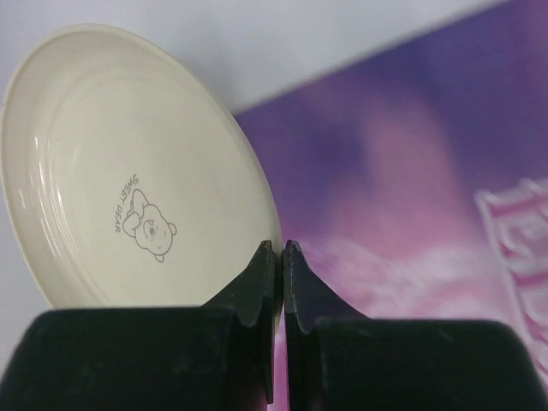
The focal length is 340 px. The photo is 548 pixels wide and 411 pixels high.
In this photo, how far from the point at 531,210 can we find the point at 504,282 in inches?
2.43

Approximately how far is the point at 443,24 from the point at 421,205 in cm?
14.5

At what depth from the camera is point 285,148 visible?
302 millimetres

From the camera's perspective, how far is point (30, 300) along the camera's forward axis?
1.300ft

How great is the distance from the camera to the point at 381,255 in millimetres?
291

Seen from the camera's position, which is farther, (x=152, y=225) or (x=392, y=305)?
(x=392, y=305)

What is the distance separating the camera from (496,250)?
0.268 meters

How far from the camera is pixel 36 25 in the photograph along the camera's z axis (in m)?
0.352

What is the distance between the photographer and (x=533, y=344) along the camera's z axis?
268mm

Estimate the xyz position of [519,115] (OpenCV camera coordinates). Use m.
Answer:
(0.186, -0.070, 0.256)

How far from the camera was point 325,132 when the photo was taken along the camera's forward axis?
0.959ft

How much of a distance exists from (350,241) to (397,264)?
44mm

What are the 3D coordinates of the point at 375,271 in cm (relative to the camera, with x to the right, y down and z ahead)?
(8.5, 5.7, 29.3)

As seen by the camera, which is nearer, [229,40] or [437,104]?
[437,104]

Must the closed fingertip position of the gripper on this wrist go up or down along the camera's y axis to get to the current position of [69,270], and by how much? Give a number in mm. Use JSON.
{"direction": "down", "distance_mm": 25}

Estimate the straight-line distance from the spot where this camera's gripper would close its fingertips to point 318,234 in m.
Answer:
0.158

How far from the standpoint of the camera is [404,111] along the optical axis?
275mm

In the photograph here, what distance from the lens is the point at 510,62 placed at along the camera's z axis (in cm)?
25.4

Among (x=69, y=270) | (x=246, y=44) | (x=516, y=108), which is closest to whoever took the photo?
(x=69, y=270)

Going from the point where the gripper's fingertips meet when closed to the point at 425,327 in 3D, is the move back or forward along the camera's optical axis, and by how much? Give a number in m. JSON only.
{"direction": "back", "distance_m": 0.116}

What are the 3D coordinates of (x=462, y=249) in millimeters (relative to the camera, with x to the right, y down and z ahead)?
(152, 36, 274)

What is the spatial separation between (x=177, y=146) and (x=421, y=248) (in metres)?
0.214

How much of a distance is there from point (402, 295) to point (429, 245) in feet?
0.162

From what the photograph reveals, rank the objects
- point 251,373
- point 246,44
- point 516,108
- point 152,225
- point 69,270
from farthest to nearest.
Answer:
point 246,44
point 516,108
point 69,270
point 152,225
point 251,373

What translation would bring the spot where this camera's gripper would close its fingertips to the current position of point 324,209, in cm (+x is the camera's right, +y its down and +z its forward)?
(4.1, -1.6, 15.0)

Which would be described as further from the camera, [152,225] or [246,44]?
[246,44]

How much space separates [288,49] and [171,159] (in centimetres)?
17.2
